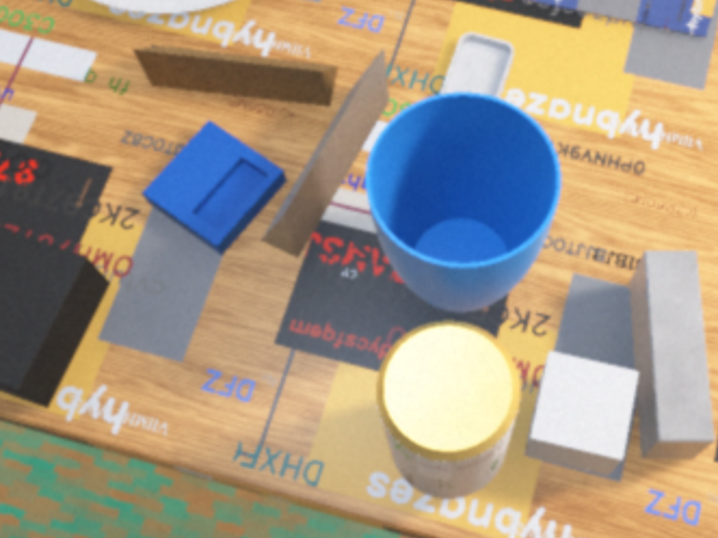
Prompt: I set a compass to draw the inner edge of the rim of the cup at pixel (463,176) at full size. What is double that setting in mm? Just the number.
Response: 92

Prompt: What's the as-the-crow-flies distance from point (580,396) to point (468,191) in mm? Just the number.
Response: 143

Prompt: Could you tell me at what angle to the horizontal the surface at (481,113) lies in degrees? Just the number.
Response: 89

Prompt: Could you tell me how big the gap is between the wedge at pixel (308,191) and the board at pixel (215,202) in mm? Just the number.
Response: 5

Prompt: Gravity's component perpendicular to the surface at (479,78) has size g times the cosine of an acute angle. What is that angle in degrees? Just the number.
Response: 0

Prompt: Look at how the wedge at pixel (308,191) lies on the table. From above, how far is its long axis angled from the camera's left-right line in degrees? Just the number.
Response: 62

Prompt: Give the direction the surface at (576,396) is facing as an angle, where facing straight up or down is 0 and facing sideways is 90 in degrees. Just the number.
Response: 0

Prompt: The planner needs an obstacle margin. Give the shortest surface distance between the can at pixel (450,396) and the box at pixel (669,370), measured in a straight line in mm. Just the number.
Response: 76

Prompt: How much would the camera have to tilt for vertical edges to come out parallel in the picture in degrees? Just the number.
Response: 68

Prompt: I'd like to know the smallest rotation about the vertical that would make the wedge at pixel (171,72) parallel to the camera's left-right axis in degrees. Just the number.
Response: 10

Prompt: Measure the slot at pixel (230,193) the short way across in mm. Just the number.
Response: 22

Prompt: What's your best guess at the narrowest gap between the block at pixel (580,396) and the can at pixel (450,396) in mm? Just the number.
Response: 11

